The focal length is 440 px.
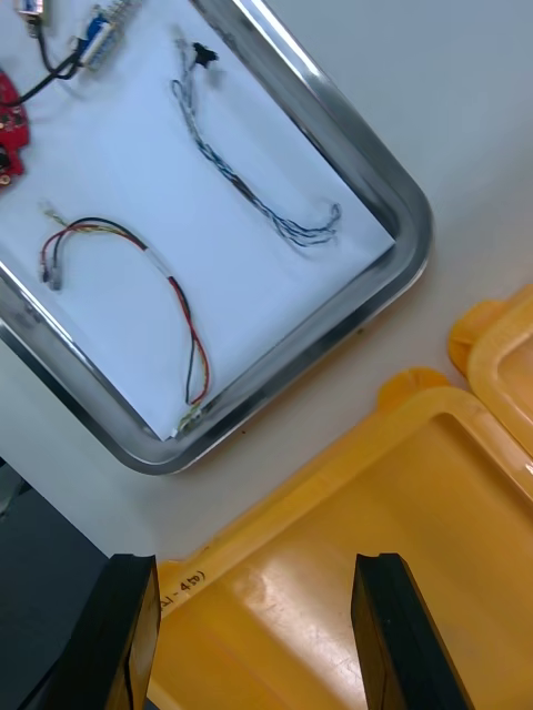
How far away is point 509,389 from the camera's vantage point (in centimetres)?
22.2

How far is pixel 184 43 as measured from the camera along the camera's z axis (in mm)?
260

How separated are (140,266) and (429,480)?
0.25m

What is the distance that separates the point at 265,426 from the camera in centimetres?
31.7

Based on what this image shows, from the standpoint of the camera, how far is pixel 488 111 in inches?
9.79

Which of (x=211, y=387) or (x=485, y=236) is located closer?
(x=485, y=236)

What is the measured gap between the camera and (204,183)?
0.28m

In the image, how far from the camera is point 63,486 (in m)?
0.36

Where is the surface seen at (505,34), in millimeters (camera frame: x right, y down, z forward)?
(137, -176, 239)

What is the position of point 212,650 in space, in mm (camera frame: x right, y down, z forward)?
(-37, 246, 360)

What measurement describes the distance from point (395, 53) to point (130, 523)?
376 mm

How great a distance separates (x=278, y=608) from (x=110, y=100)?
0.39 meters

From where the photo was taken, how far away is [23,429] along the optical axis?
0.35 metres

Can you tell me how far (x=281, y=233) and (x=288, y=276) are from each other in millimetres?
28

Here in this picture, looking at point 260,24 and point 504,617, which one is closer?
point 260,24

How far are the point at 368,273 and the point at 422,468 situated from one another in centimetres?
14.3

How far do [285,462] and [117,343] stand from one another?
0.491 ft

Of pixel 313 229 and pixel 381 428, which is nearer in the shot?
pixel 381 428

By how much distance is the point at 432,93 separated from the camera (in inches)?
9.86

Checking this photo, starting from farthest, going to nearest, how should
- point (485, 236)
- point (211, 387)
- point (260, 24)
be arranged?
point (211, 387)
point (485, 236)
point (260, 24)

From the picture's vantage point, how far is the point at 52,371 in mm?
298

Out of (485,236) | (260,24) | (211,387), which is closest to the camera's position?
(260,24)

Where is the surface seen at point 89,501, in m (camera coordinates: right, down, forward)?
(-0.138, 0.121, 0.358)
